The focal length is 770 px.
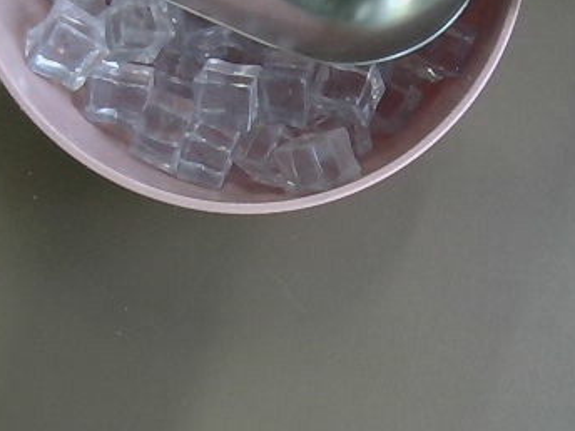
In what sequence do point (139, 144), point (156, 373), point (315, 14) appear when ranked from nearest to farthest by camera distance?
point (315, 14), point (139, 144), point (156, 373)

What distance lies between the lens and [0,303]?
35.9 cm

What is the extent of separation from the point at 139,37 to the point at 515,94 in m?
0.178

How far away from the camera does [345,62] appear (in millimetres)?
297

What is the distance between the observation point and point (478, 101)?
374 millimetres

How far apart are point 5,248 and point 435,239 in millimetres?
201

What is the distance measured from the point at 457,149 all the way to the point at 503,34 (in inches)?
3.82

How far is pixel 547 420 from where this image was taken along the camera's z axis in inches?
13.92

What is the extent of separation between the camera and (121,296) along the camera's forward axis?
14.18 inches

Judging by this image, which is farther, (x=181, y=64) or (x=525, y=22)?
(x=525, y=22)

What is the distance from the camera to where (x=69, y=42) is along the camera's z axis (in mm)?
311

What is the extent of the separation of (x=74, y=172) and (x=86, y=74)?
0.067 m

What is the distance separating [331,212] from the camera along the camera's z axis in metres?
0.366

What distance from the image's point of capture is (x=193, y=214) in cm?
36.6

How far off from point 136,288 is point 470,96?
17.7 centimetres

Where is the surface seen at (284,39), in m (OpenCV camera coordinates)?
(-0.001, -0.066, 0.296)

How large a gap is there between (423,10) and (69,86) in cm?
14.1

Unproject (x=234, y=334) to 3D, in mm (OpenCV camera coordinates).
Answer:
(-25, 56, 358)

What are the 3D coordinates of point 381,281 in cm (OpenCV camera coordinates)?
(4.4, 3.1, 36.2)

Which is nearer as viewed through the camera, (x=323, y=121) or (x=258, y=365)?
(x=323, y=121)

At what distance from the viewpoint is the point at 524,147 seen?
1.216 ft

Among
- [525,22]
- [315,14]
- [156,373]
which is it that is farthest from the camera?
[525,22]
